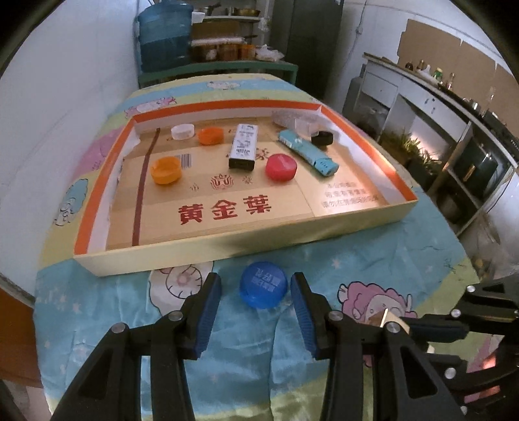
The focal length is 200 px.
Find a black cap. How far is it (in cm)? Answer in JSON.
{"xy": [323, 138], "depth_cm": 22.6}
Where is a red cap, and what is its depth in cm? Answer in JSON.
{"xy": [282, 167], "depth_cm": 18.1}
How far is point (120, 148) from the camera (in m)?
0.180
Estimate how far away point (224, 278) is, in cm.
12.8
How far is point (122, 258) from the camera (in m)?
0.102
